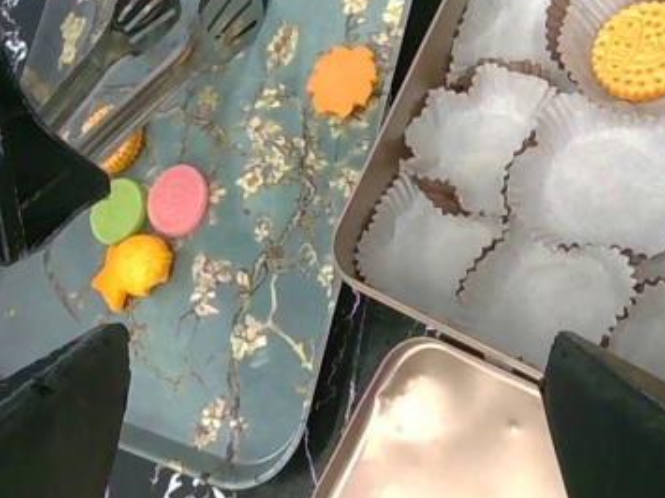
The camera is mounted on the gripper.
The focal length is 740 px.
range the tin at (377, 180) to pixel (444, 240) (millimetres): 45
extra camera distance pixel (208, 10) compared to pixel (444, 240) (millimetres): 108
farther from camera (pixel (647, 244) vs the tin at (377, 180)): tin at (377, 180)
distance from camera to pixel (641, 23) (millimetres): 337
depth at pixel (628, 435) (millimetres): 105
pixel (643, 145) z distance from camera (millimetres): 319
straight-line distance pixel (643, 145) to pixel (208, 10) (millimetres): 269
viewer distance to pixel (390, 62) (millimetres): 394
